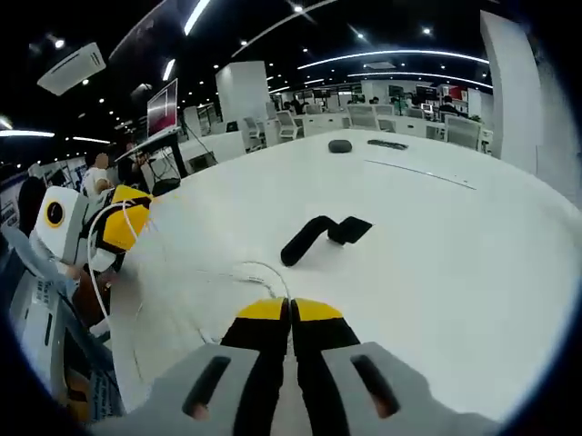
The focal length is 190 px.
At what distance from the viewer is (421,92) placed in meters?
3.063

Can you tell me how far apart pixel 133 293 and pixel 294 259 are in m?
0.204

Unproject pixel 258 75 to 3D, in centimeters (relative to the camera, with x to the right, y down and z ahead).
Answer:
(-75.6, -344.9, 374.6)

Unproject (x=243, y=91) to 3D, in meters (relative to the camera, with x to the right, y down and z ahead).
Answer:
(-1.080, -2.922, 3.702)

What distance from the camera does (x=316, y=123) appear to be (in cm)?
266.1

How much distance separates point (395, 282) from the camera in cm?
14.7

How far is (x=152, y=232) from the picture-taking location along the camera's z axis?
29.0cm

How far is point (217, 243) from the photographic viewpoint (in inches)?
9.31

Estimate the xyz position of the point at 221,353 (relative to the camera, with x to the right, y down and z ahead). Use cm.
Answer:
(-2.6, 5.3, 5.7)

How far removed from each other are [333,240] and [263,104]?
4.772 meters

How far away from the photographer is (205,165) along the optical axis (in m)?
1.998

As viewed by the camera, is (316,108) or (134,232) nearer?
(134,232)

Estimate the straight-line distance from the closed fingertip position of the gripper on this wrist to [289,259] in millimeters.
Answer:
58

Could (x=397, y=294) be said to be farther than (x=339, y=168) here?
No

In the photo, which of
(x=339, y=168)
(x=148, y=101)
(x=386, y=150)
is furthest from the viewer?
(x=148, y=101)

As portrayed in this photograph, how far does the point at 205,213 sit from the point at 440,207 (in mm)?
396

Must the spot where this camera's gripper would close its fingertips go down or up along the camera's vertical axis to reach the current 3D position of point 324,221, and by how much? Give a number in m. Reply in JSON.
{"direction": "up", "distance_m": 0.051}

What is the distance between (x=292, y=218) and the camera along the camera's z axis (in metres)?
0.266

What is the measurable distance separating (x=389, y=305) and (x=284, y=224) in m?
0.165

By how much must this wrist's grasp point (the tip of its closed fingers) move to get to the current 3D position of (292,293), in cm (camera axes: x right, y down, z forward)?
(-0.9, 1.3, 3.1)

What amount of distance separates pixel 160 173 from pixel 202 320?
1882 millimetres

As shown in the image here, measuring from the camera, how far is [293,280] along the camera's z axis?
17.2cm

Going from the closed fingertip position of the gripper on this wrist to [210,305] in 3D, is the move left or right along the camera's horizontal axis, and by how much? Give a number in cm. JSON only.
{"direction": "left", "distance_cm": 8.5}

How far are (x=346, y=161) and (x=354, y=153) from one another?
10.1 centimetres

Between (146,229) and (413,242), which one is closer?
(413,242)

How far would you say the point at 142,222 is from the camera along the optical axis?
108 mm

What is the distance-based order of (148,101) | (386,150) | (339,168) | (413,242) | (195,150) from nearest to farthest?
(413,242), (339,168), (386,150), (148,101), (195,150)
